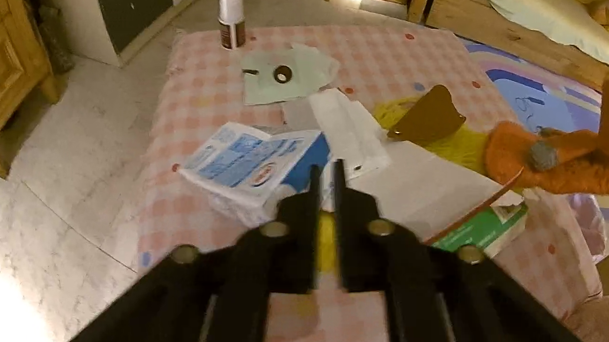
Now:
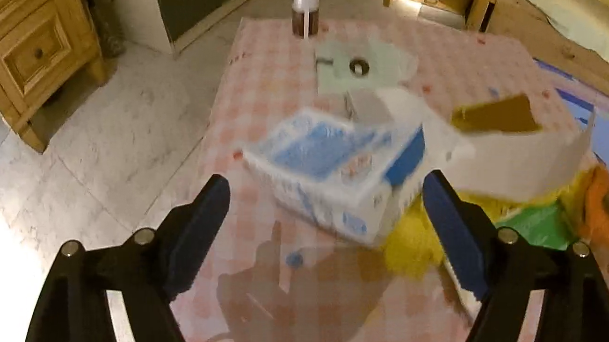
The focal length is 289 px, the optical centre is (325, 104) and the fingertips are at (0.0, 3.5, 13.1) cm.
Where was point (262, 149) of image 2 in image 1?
[192, 163]
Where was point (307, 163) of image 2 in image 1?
[227, 173]
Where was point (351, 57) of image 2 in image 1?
[275, 65]
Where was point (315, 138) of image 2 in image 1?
[236, 149]
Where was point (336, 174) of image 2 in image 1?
[245, 184]
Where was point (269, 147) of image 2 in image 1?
[197, 161]
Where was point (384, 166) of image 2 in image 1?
[284, 173]
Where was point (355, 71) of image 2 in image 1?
[278, 79]
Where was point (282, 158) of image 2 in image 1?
[207, 171]
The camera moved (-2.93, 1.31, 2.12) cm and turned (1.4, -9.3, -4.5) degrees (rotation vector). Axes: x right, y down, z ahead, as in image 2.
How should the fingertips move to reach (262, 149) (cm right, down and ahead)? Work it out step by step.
In image 1: (192, 163)
Lens distortion: too large to triangulate
Estimated depth ≈ 19.0 cm
Right of the camera ≈ -4.3 cm
Down from the camera ≈ 3.0 cm
From the fingertips = (right, down, depth) − fingertips = (-4.3, 3.0, 19.0) − (0.0, 3.5, 13.1) = (-4.3, -0.5, 5.9) cm
Between the fingers? no
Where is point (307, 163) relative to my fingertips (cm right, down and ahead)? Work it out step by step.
In image 1: (227, 173)
Lens distortion: too large to triangulate
Estimated depth ≈ 16.4 cm
Right of the camera = (x − centre x) × depth / focal length = (307 − 325) × 16.4 / 289 = -1.0 cm
Down from the camera = (y − centre y) × depth / focal length = (163 − 104) × 16.4 / 289 = 3.3 cm
From the fingertips = (right, down, depth) − fingertips = (-1.0, 3.3, 16.4) − (0.0, 3.5, 13.1) = (-1.0, -0.2, 3.3) cm
Between the fingers? no
